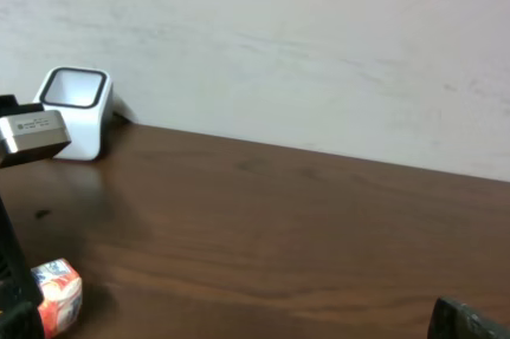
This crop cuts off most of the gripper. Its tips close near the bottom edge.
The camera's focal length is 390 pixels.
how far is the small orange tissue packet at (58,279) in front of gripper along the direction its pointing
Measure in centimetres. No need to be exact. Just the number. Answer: 12
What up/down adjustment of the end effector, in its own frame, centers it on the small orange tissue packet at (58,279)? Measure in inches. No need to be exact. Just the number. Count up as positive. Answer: -3
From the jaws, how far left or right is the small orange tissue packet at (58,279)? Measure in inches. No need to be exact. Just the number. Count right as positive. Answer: -4
